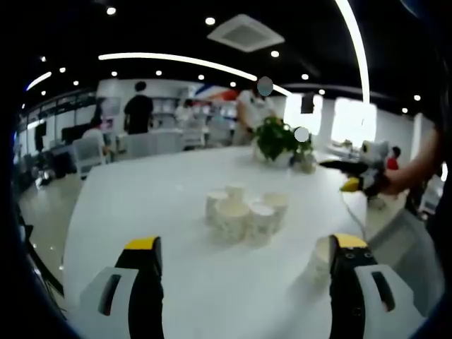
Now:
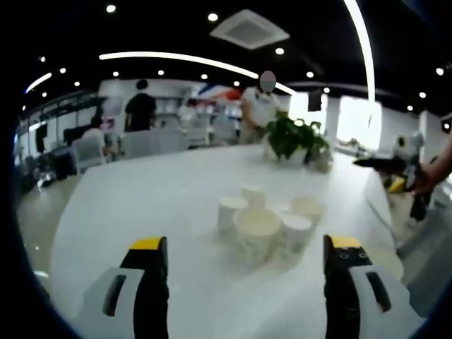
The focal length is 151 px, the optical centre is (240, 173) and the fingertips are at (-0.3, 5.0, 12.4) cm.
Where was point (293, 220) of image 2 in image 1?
[259, 208]
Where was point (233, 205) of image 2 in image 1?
[217, 197]
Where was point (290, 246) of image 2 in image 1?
[256, 227]
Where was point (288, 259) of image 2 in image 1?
[255, 237]
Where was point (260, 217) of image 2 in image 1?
[236, 206]
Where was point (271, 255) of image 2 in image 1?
[243, 235]
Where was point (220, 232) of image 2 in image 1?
[208, 218]
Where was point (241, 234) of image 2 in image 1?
[221, 218]
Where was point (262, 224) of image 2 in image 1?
[236, 210]
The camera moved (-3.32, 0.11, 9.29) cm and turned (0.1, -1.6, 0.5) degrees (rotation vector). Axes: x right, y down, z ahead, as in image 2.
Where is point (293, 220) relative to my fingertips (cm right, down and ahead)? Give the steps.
Same point in image 1: (259, 208)
Lens distortion: too large to triangulate
Depth: about 22.0 cm
Right of the camera: about 8.3 cm
Down from the camera: about 7.4 cm
Offset = (right, down, depth) - fingertips = (8.3, 7.4, 22.0) - (-0.3, 5.0, 12.4) = (8.6, 2.4, 9.6) cm
If I closed now, would that point be between the fingertips? no
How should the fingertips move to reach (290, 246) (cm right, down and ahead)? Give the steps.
Same point in image 1: (256, 227)
Lens distortion: too large to triangulate
Depth: about 20.9 cm
Right of the camera: about 7.9 cm
Down from the camera: about 11.6 cm
Offset = (right, down, depth) - fingertips = (7.9, 11.6, 20.9) - (-0.3, 5.0, 12.4) = (8.2, 6.6, 8.5) cm
If I closed now, would that point be between the fingertips? no
